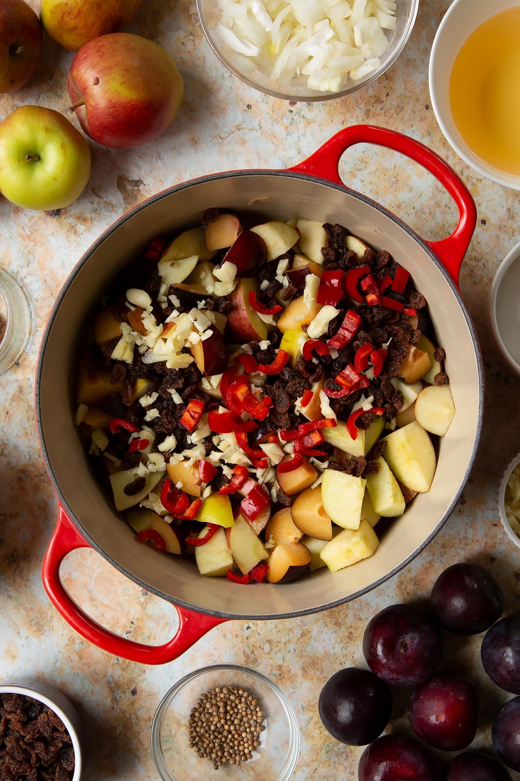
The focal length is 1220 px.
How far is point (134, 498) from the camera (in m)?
0.785
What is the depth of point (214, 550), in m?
0.787
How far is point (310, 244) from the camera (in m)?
0.791
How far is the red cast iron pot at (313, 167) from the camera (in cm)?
75.4
